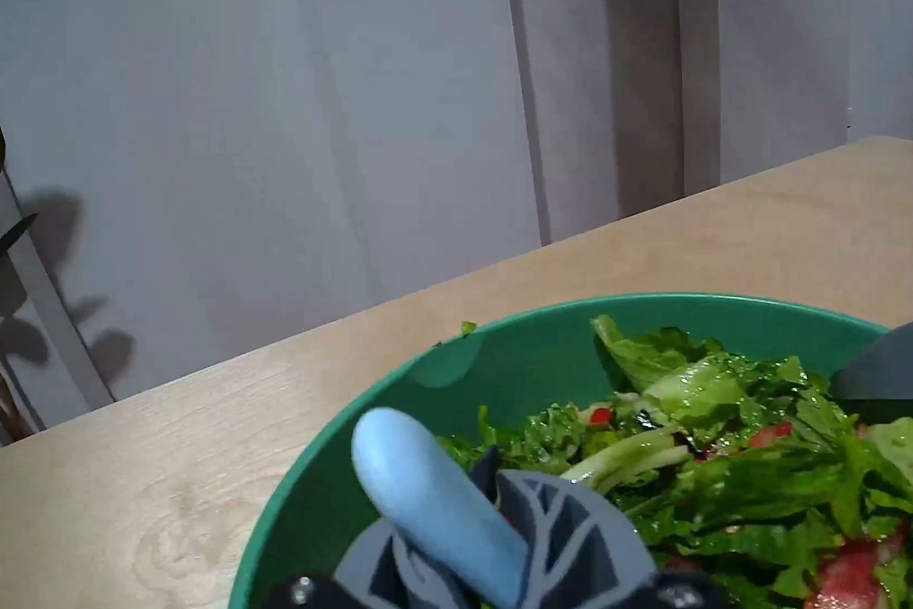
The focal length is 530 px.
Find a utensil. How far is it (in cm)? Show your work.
Location: (444, 501)
Opposite edges: (406, 539), (472, 480)
Span in the image = sqrt((472 - 406)**2 + (539 - 480)**2) = 89 px
Actual span ~ 1.6 cm
Depth = focal length * actual span / span in the image = 530 * 1.6 / 89 = 9.5 cm
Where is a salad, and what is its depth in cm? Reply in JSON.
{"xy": [825, 520], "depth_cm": 13.8}
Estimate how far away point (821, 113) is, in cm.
211.8
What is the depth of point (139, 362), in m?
1.390
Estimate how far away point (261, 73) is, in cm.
127.5
